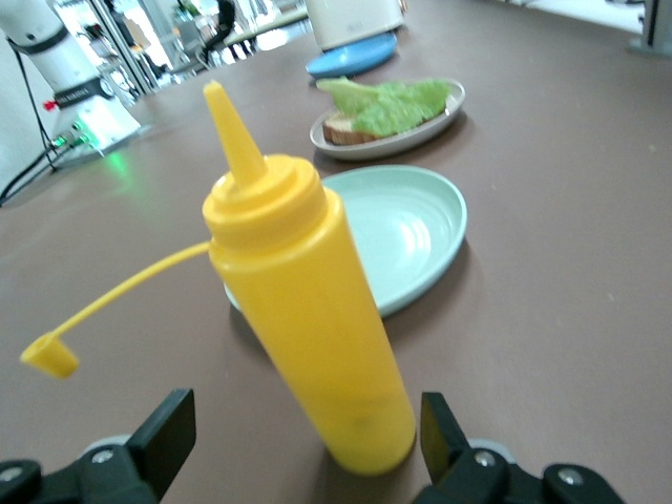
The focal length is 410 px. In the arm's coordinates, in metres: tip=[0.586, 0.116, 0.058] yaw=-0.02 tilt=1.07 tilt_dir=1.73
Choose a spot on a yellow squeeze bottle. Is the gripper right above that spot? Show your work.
Yellow squeeze bottle: pixel (305, 314)
Going straight down, the gripper lands at: (311, 401)
Error right in the picture ≈ 0.017 m
Error up in the picture ≈ -0.004 m
Picture right, in the arm's axes = (cos(yaw), sin(yaw)) = (cos(-0.02), sin(-0.02)) = (1.000, -0.020)
Picture up, in the arm's axes = (-sin(yaw), cos(yaw)) = (0.020, 1.000)
Move = error right · picture right + error up · picture up = 0.017 · (1.000, -0.020) + (-0.004) · (0.020, 1.000) = (0.017, -0.004) m
New position = tip + move = (0.586, 0.116) + (0.017, -0.004) = (0.603, 0.112) m
Distance to move = √(0.017² + (-0.004)²) = 0.017 m
Lined up (within 0.02 m)? 0.017 < 0.02, so yes
